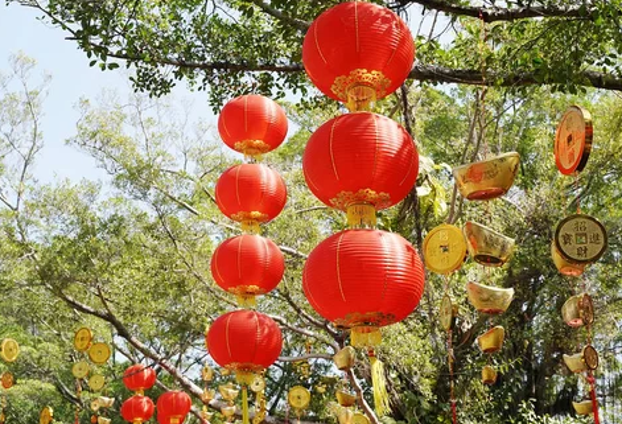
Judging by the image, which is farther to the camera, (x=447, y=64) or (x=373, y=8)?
(x=447, y=64)

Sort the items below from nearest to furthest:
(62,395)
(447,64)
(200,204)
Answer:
(447,64)
(200,204)
(62,395)

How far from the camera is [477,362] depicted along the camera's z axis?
961cm

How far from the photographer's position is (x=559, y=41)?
207 inches

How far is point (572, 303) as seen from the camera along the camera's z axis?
527 centimetres

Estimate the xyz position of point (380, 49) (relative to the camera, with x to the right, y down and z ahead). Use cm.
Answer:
(36, -84, 398)

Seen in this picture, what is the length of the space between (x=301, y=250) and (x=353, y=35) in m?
6.46

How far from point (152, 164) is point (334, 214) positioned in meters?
2.92

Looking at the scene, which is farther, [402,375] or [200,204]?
[200,204]

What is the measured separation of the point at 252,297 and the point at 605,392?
883 centimetres

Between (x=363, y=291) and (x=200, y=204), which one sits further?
(x=200, y=204)

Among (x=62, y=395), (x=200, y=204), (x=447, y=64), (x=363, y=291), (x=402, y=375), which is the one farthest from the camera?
(x=62, y=395)

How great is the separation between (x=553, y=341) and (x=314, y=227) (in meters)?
3.80

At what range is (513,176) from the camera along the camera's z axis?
13.5 feet

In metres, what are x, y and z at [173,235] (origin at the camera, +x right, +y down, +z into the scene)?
(-2.01, 0.35, 11.28)

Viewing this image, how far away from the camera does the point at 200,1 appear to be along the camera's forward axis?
6.55 meters

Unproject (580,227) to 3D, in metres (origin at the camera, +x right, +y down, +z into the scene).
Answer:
(1.47, 0.09, 4.19)

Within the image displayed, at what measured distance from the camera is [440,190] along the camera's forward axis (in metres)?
8.09

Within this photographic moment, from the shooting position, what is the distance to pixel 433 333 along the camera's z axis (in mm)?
9171

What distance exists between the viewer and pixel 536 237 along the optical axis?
10.4 metres

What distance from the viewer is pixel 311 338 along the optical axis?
36.5 ft

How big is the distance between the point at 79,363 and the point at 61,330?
4.05m

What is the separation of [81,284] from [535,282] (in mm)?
6740
